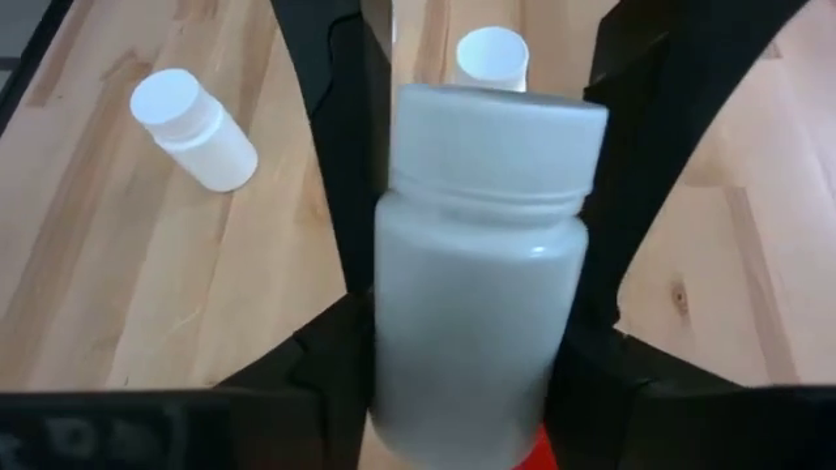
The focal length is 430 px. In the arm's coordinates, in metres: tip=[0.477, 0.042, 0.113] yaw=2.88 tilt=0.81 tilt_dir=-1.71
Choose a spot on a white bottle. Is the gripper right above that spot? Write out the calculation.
White bottle: pixel (480, 234)
Where the gripper would land: (458, 303)
Offset right in the image: about 0.005 m
Offset up in the image: about -0.003 m
Image right, in the arm's axes = (cos(yaw), sin(yaw)) = (cos(2.88), sin(2.88)) = (-0.966, 0.259)
Image up, in the arm's axes = (-sin(yaw), cos(yaw)) = (-0.259, -0.966)
Move = offset right * image right + offset up * image up = 0.005 * (-0.966, 0.259) + (-0.003) * (-0.259, -0.966) = (-0.004, 0.004) m
Target = tip + move = (0.477, 0.042) + (-0.004, 0.004) = (0.473, 0.046) m
Distance to move = sqrt((-0.004)^2 + 0.004^2) = 0.006 m
Lined up (within 0.02 m)? 0.006 < 0.02, so yes
